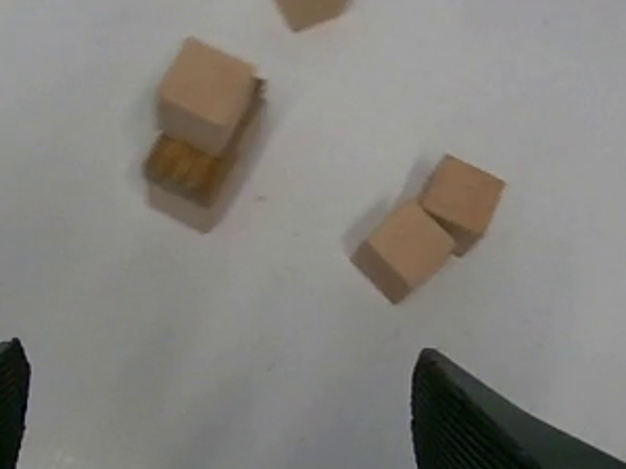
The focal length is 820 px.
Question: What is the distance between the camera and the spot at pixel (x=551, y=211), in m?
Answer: 0.403 meters

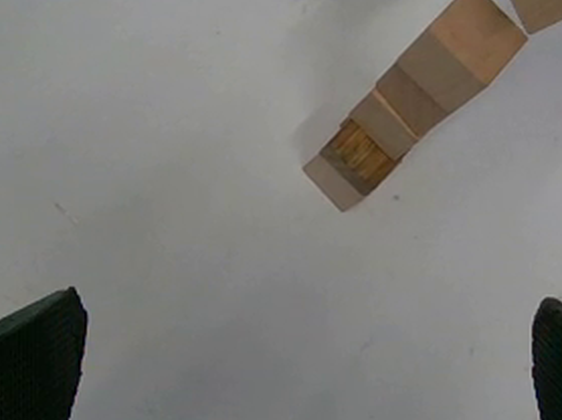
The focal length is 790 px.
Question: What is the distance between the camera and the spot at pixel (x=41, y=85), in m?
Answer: 0.368 meters

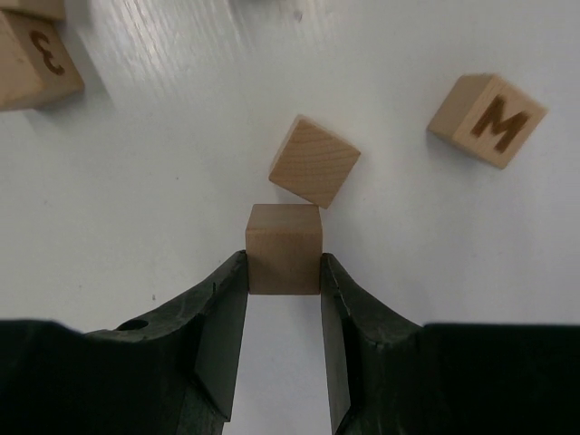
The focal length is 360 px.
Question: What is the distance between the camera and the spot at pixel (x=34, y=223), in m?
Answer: 0.189 meters

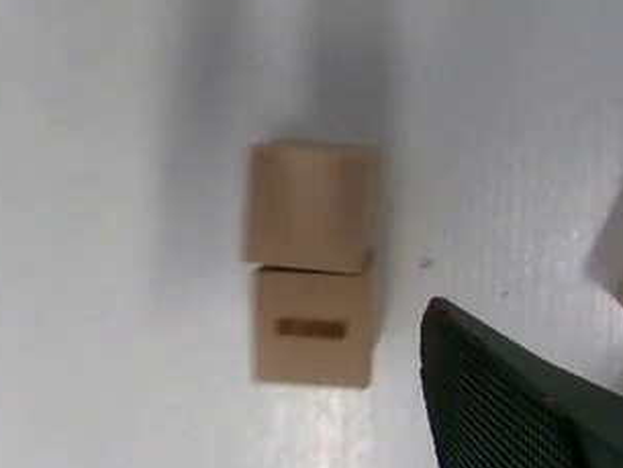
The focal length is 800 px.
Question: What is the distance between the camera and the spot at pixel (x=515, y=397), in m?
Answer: 0.103 meters

